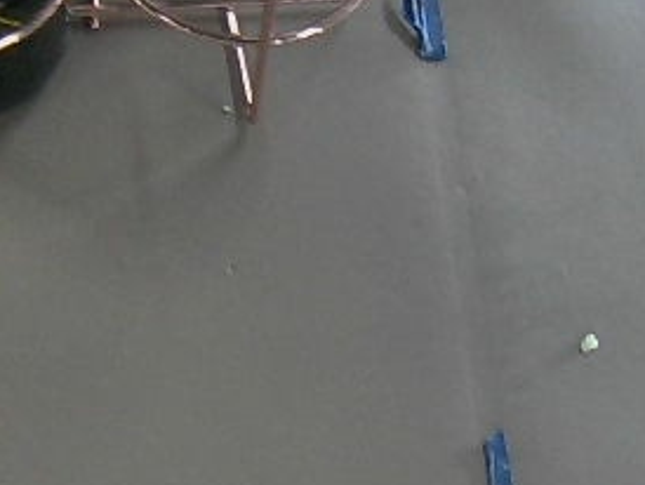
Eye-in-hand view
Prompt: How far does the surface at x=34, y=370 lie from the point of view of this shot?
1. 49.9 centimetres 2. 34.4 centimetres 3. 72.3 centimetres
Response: 2

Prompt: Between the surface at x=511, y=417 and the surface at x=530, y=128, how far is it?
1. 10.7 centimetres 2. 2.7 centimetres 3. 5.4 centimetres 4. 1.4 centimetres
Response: 1

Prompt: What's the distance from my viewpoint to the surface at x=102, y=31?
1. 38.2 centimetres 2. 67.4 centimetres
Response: 1

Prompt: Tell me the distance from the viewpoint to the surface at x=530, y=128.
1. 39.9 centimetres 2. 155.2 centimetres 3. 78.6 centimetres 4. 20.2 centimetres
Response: 1

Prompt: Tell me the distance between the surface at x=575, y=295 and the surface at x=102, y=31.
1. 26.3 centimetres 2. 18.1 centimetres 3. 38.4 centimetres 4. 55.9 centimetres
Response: 2

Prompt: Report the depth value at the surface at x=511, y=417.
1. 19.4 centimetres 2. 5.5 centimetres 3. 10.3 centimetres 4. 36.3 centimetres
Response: 4

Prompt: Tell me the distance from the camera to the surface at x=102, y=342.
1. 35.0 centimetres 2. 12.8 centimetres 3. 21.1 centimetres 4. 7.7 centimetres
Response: 1

